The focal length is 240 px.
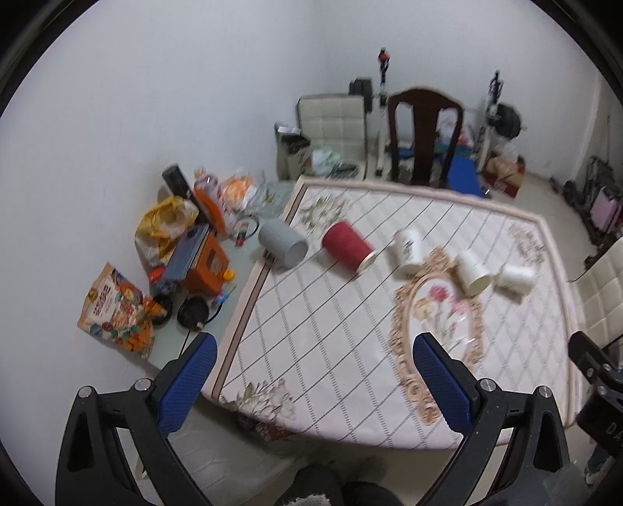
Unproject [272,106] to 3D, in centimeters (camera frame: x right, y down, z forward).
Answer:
(-19.8, -76.1, 96.7)

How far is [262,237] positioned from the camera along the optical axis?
1.832 ft

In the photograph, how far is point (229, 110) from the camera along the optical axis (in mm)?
699

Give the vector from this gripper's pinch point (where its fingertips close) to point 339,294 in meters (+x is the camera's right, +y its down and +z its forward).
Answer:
(0.057, 0.031, 0.384)

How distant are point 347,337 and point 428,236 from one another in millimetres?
339

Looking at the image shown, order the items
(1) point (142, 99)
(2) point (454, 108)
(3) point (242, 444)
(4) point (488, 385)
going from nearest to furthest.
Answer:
1. (4) point (488, 385)
2. (1) point (142, 99)
3. (3) point (242, 444)
4. (2) point (454, 108)

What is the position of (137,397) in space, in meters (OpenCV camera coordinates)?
(-0.065, 0.049, 0.060)

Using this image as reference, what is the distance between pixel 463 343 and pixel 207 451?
26.92 inches

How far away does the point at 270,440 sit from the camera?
1.875 feet

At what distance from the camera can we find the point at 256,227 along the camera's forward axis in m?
0.687

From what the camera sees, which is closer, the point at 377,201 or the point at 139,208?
the point at 139,208

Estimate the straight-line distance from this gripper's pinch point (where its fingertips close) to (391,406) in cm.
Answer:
35.0

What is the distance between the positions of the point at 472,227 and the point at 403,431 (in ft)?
1.811

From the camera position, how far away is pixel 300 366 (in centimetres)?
43.2

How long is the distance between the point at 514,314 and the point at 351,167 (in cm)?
114.1

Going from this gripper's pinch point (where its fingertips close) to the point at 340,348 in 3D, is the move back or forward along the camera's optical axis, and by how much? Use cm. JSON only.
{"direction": "forward", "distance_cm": 31.3}

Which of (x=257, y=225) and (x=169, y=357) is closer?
(x=169, y=357)

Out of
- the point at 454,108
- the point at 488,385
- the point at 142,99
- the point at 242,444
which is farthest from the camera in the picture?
the point at 454,108

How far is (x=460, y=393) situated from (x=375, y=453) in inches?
43.52

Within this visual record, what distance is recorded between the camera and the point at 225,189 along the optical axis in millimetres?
715

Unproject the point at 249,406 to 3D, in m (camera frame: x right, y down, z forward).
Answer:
(-0.124, 0.277, 0.392)

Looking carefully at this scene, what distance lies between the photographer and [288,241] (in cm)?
52.5

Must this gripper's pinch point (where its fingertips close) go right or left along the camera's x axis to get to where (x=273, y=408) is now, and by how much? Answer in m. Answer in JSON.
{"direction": "left", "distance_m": 0.075}

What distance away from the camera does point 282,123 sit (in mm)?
1109

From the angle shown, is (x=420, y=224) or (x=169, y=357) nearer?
(x=169, y=357)

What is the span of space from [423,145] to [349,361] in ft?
3.825

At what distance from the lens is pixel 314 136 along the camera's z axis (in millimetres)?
1322
